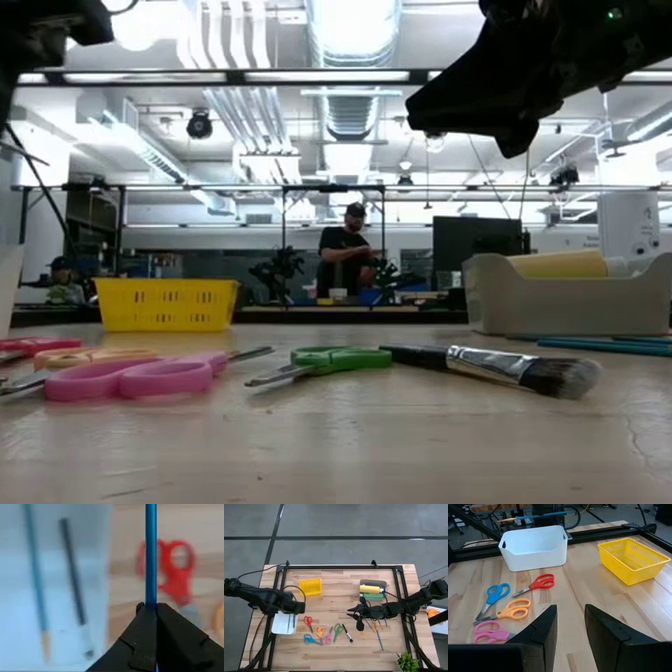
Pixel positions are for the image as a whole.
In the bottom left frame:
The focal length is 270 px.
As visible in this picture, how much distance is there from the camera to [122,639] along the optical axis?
0.07 meters

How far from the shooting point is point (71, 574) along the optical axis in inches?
10.35

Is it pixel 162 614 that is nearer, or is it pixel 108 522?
pixel 162 614

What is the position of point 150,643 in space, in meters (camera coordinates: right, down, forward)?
(0.010, 0.015, 0.072)

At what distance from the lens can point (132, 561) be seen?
0.26 m

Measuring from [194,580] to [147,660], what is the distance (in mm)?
227

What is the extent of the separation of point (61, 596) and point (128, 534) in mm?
90

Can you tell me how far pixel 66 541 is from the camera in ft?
0.83

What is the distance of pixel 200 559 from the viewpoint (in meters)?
0.27

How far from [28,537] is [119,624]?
0.411 feet

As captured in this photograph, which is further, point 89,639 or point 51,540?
point 89,639

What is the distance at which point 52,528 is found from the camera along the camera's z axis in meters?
0.25

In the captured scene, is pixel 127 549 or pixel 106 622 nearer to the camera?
pixel 127 549

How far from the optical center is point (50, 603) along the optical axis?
271 mm

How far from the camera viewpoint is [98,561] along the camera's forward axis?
0.856 ft

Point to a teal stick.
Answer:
(150, 517)

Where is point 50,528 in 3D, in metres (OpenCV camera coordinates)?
(-0.057, -0.055, 0.248)

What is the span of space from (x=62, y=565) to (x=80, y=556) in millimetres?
20
